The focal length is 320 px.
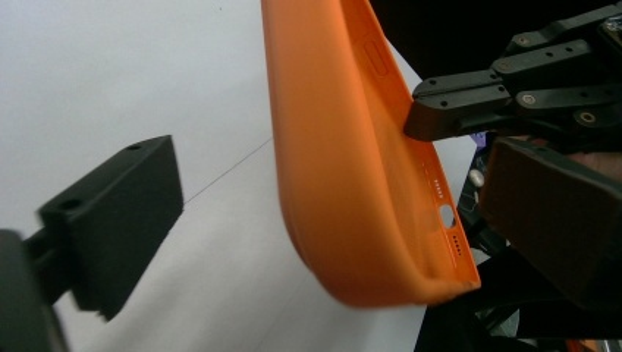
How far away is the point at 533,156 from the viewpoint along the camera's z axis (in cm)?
6.9

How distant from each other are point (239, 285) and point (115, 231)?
0.141m

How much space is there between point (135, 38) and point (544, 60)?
24.9 cm

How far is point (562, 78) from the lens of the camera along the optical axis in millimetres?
149

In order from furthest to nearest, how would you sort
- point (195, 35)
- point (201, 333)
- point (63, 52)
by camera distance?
point (195, 35), point (63, 52), point (201, 333)

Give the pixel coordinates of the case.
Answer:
(352, 169)

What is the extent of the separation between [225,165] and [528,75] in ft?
0.598

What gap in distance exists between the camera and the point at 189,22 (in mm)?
261

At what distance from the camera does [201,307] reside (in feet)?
0.577

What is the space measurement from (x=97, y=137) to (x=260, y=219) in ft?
0.361

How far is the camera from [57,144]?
0.169 meters

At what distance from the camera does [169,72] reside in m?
0.229

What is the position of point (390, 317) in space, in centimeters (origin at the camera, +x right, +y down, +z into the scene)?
(6.5, 11.4, 25.3)

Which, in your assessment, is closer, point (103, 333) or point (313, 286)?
point (103, 333)

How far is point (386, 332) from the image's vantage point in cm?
24.5

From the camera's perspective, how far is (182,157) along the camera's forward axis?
20.7cm

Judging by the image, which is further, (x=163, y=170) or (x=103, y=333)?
(x=103, y=333)

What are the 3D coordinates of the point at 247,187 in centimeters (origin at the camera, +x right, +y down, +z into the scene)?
(-4.4, 0.8, 22.6)
